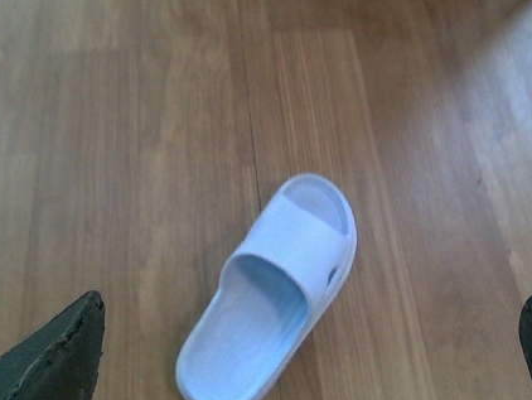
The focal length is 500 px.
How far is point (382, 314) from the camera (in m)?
0.498
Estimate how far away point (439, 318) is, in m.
0.499
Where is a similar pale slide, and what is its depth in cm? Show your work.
Position in the image: (284, 275)
Endpoints: (223, 268), (310, 329)
Apparent size = sqrt((310 - 223)^2 + (329 - 268)^2) = 106 px
True size ≈ 10.1 cm
Distance = focal length * true size / apparent size = 500 * 10.1 / 106 = 47.6 cm
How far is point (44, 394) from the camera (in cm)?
7.6
